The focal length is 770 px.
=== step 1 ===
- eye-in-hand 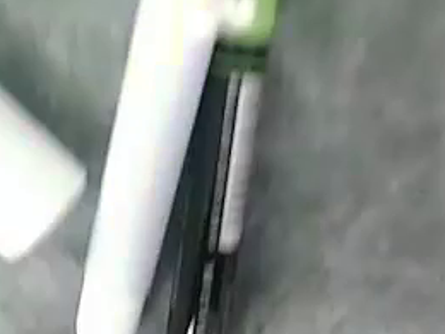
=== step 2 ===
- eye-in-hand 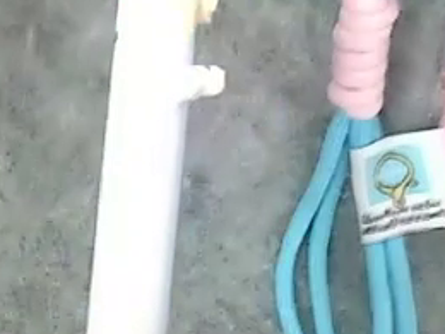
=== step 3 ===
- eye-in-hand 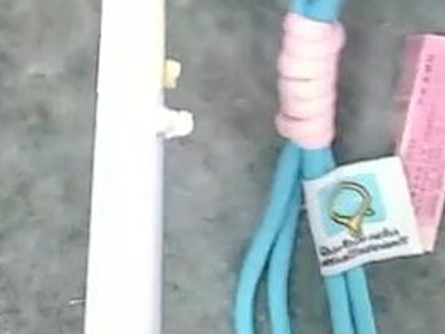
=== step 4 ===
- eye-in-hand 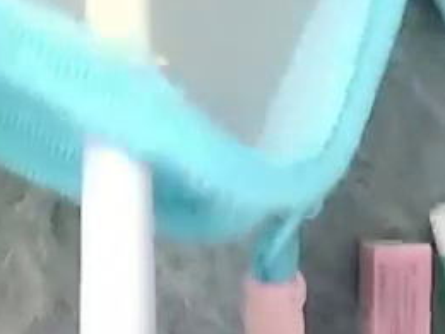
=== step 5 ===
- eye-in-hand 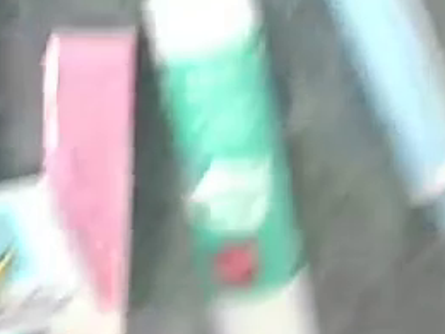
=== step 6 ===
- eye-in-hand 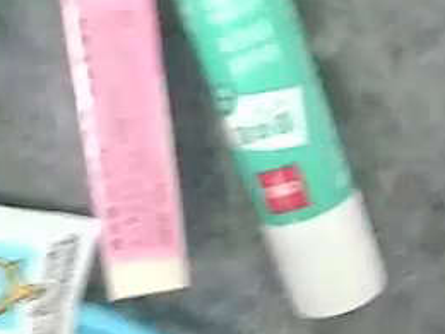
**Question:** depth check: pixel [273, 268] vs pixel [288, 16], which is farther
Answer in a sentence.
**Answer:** As for pixel [273, 268] and pixel [288, 16], the farther away is pixel [273, 268].

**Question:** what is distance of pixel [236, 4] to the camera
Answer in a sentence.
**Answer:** From the viewpoint of this photo, pixel [236, 4] is 141 millimeters away.

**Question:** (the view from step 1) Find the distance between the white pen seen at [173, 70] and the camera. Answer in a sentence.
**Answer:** In camera coordinates, the white pen seen at [173, 70] has a depth of 120 millimeters.

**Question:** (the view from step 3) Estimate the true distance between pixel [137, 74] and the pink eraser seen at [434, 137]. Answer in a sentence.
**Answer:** Between pixel [137, 74] and the pink eraser seen at [434, 137], the distance is 105 millimeters.

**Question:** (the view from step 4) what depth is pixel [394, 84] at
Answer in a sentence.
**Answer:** In camera coordinates, pixel [394, 84] has a depth of 225 millimeters.

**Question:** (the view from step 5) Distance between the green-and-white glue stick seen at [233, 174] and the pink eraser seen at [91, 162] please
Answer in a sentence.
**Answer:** The actual distance between the green-and-white glue stick seen at [233, 174] and the pink eraser seen at [91, 162] is close to 27 millimeters.

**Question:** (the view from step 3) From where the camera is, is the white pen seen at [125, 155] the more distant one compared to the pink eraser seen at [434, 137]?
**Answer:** No

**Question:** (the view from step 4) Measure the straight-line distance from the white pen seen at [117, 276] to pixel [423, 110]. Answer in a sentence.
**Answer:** As the crow flies, the white pen seen at [117, 276] to pixel [423, 110] is 126 millimeters.

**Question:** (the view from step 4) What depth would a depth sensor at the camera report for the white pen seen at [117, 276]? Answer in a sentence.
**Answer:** The white pen seen at [117, 276] lies at roughly 131 millimeters from the camera.

